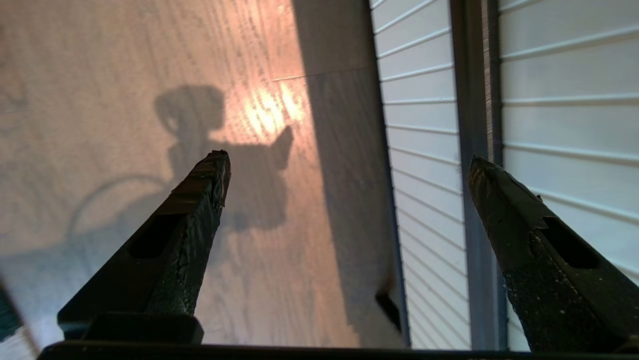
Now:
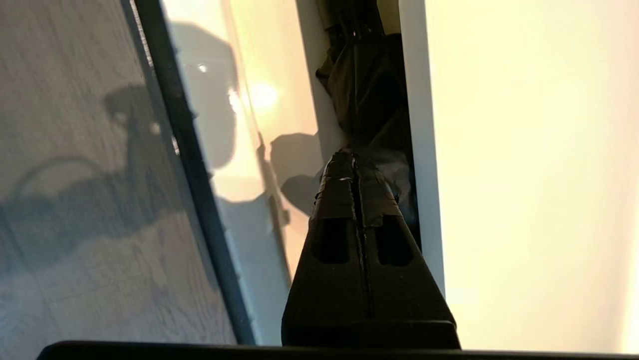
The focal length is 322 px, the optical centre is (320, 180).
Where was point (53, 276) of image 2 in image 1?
hidden
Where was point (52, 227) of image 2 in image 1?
hidden
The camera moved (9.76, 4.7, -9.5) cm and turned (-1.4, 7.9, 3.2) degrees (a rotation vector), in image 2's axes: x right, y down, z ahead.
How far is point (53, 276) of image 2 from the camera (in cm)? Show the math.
Same point in image 1: hidden, so can't triangulate
Estimated depth ≈ 47.7 cm
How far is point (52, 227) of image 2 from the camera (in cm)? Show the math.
Same point in image 1: hidden, so can't triangulate
Estimated depth ≈ 46.3 cm
